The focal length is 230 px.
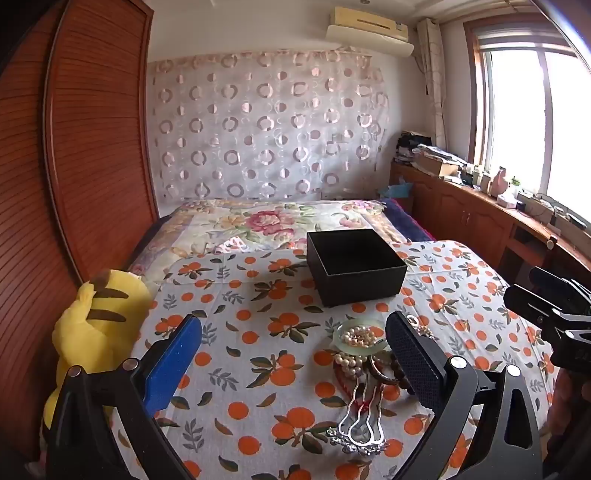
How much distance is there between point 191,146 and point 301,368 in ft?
7.103

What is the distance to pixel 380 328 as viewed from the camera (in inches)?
10.83

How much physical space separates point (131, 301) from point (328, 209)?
46.35 inches

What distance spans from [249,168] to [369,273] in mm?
1972

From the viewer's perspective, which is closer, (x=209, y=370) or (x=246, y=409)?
(x=246, y=409)

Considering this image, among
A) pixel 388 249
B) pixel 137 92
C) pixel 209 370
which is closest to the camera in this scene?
pixel 209 370

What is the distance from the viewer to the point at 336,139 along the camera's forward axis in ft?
6.635

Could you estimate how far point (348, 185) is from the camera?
7.315ft

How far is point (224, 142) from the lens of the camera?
190.4 centimetres

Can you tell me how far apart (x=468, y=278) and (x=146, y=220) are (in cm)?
139.0

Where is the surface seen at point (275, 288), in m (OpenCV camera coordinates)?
(-0.031, 0.075, 0.350)

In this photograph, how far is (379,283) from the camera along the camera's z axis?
0.308 m

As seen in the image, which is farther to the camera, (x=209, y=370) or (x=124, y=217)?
(x=124, y=217)

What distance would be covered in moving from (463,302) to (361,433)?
0.279 m

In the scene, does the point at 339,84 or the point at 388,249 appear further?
the point at 339,84

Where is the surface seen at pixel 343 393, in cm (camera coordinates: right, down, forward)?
(5.0, 15.8, 19.6)

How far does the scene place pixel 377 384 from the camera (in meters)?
0.202

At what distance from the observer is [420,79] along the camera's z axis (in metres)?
1.750

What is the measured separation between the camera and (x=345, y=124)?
1954 mm

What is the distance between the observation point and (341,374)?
0.713 feet

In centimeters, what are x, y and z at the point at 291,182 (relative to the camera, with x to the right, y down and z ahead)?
(-3.9, -55.8, 217.5)

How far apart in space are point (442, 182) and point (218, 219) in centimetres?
163.0

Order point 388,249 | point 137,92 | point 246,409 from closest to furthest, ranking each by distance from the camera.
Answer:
1. point 246,409
2. point 388,249
3. point 137,92
